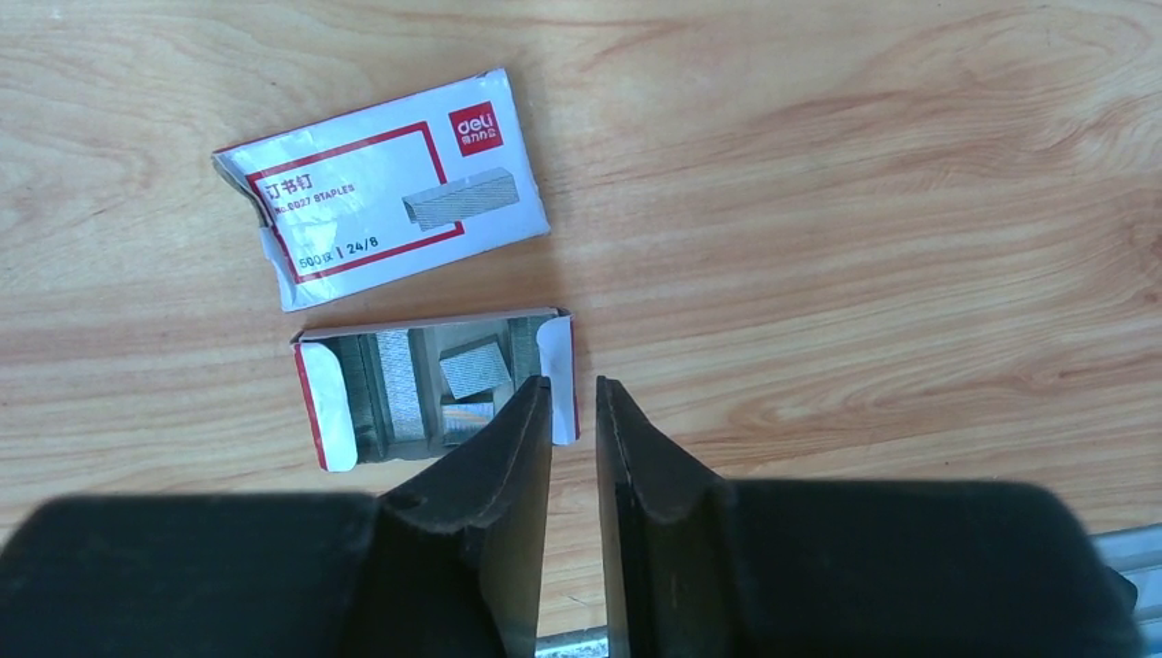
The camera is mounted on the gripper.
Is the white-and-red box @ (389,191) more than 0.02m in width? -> Yes
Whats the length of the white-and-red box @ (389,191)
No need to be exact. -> It comes to about 0.06m.
